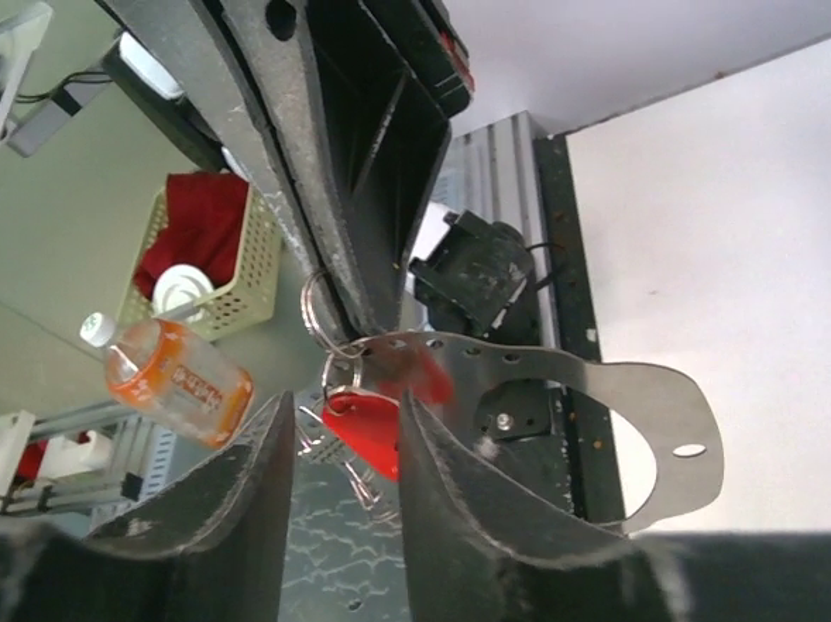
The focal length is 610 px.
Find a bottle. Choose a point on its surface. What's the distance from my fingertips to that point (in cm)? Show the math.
Where the fingertips would meet: pixel (344, 407), depth ≈ 14.9 cm
Bottle: pixel (172, 377), depth ≈ 60.8 cm
Ahead = object depth − fingertip depth = 60.8 − 14.9 = 45.9 cm
Right of the fingertips ≈ -17.6 cm
Down from the fingertips ≈ 2.2 cm
Straight-line distance = √(ahead² + right² + down²) = √(45.9² + (-17.6)² + 2.2²) = 49.2 cm
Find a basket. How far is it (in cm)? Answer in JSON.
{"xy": [239, 303], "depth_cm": 73.9}
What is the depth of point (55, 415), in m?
0.901
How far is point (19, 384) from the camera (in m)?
1.830
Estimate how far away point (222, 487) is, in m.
0.089
